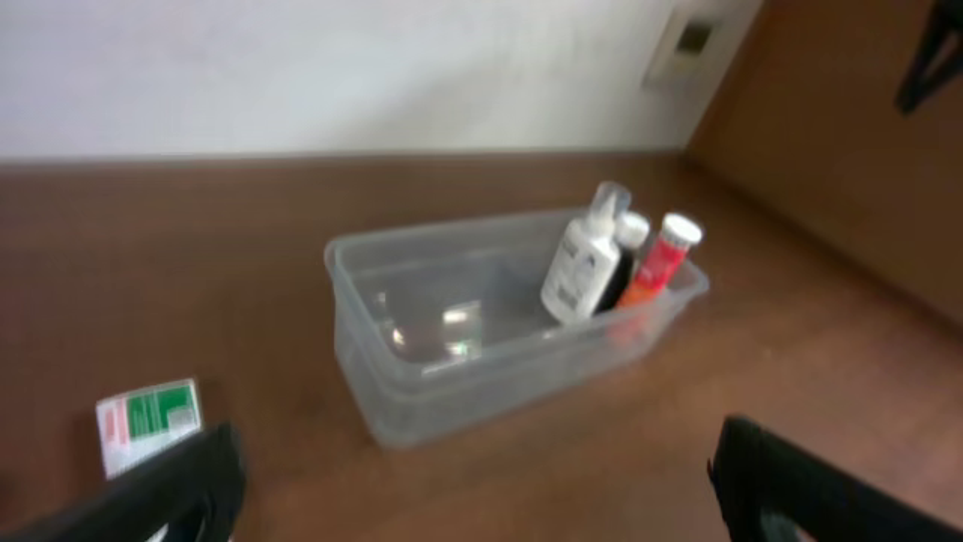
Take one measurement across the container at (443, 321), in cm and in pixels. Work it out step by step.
True size ≈ 15.8 cm
Opposite edges: (508, 217), (532, 399)
Apparent size = √((532 − 508)² + (399 − 217)²) = 184 px
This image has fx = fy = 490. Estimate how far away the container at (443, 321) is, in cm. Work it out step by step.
Depth = focal length × true size / apparent size = 490 × 15.8 / 184 = 42.1 cm
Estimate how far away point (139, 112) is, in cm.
50.8
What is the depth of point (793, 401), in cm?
50.1
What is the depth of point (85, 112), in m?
0.484
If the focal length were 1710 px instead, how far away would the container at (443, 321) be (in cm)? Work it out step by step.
Depth = focal length × true size / apparent size = 1710 × 15.8 / 184 = 146.8 cm
